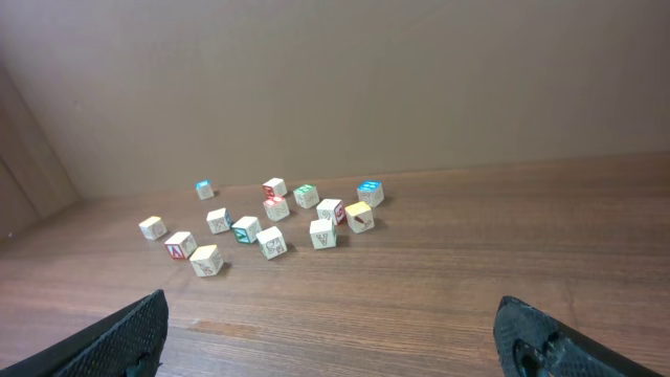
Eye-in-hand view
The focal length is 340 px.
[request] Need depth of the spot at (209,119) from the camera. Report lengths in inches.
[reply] 27.6in
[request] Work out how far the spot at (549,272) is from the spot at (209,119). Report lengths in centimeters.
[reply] 63.4cm
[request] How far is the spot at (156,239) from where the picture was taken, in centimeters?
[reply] 60.2cm
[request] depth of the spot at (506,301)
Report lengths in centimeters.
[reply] 9.1cm
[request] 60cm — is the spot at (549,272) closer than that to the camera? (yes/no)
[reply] yes
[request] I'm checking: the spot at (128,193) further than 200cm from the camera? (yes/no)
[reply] no
